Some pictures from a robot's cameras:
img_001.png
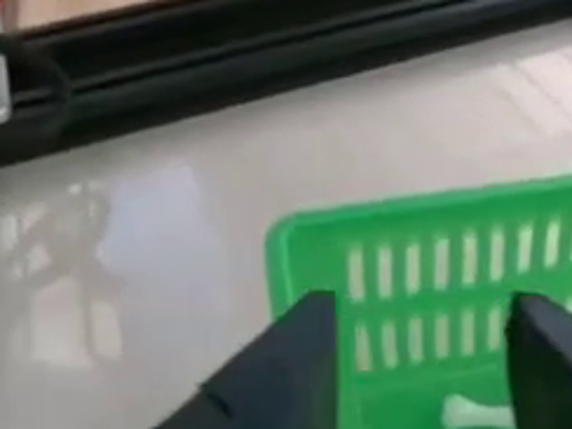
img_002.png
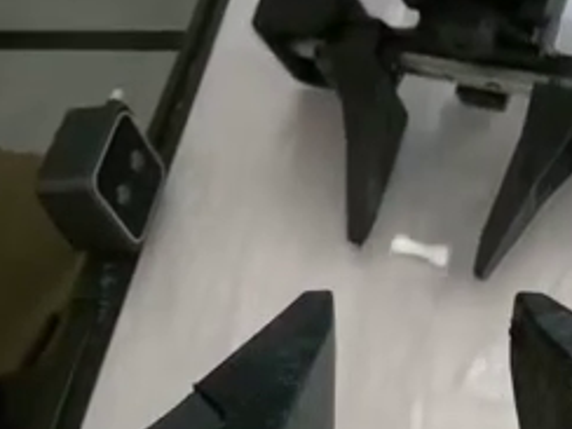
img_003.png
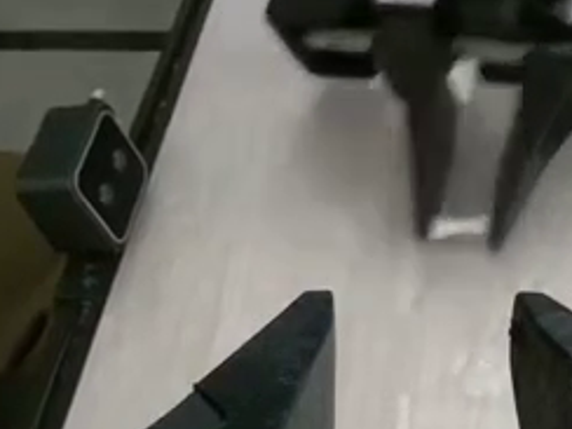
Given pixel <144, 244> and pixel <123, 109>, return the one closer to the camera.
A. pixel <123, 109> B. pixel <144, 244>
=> B
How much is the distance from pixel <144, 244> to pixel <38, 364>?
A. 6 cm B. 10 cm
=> A
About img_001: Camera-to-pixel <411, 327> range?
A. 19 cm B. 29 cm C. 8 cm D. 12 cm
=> A
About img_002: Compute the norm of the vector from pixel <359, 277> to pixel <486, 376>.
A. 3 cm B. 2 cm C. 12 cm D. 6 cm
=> D
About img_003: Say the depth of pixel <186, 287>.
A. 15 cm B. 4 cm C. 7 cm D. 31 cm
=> D
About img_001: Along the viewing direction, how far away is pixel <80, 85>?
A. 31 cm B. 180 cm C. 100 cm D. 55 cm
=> A
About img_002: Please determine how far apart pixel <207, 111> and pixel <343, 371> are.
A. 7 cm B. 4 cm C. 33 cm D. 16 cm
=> D
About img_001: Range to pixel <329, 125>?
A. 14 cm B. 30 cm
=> B
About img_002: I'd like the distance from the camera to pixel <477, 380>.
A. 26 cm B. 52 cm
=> A
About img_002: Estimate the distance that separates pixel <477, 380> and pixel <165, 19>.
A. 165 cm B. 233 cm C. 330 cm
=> A
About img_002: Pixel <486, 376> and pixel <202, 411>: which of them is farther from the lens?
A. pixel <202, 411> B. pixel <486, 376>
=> B
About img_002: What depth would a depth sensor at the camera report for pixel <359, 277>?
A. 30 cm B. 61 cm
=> A
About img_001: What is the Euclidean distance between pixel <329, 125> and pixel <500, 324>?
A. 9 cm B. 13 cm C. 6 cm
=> B
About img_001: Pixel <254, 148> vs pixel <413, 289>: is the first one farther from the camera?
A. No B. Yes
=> B
